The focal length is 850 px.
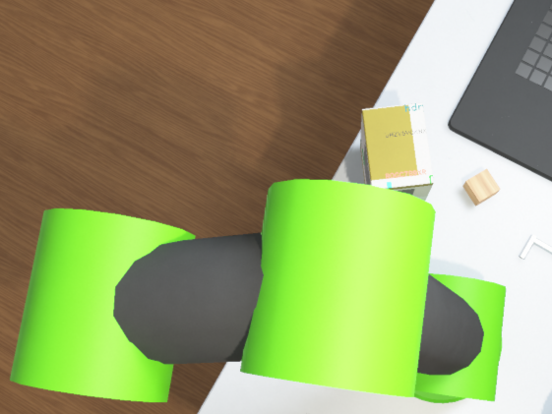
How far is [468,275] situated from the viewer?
1005 mm

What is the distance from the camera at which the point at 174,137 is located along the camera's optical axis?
1879 millimetres

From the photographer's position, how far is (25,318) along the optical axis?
0.575m

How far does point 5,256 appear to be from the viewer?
1.860 metres

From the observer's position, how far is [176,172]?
6.115 ft

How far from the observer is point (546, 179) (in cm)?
101.9

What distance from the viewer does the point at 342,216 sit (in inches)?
19.20

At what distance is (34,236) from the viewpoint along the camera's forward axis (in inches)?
73.35

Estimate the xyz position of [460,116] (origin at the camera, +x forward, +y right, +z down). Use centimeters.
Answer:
(103.0, 22.4, -11.0)

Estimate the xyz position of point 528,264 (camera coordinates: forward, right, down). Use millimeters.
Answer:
(1002, 300, 68)

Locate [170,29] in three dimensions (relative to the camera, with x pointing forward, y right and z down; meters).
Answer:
(1.928, -0.237, -0.400)

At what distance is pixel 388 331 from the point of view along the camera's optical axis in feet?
1.584
